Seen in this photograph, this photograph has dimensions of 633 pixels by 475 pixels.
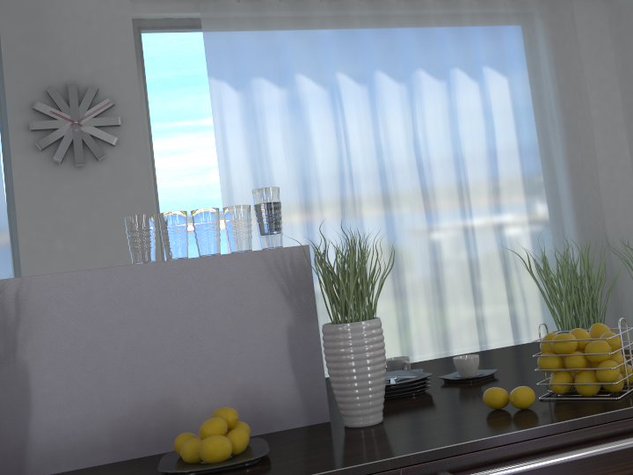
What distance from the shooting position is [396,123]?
528cm

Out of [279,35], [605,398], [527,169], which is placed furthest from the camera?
[527,169]

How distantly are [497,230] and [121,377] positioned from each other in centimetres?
394

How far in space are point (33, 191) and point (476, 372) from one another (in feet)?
10.2

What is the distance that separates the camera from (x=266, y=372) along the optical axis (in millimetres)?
1945

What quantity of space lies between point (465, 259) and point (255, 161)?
158 cm

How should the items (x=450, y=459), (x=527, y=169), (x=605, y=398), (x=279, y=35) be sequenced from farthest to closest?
(x=527, y=169)
(x=279, y=35)
(x=605, y=398)
(x=450, y=459)

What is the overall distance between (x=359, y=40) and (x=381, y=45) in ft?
0.63

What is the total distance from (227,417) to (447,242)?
12.5ft

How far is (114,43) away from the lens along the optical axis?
4752 mm

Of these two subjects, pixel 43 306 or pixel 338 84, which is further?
pixel 338 84

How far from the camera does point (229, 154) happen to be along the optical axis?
16.4 ft

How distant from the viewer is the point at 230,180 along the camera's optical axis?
4.98 m

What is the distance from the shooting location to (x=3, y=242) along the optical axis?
4.58m

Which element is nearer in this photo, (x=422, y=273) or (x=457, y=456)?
(x=457, y=456)

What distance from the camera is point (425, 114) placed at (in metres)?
5.38

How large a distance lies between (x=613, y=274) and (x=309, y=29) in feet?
9.30

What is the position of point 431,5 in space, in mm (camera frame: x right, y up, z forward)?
(806, 1628, 5386)

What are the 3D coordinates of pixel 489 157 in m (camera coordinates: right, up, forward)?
(1.21, 0.57, 5.41)

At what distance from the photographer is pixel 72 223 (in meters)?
4.61

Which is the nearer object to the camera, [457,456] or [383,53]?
[457,456]

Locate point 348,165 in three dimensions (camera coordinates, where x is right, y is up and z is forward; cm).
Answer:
(21, 48, 517)

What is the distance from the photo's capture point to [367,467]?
4.93 ft
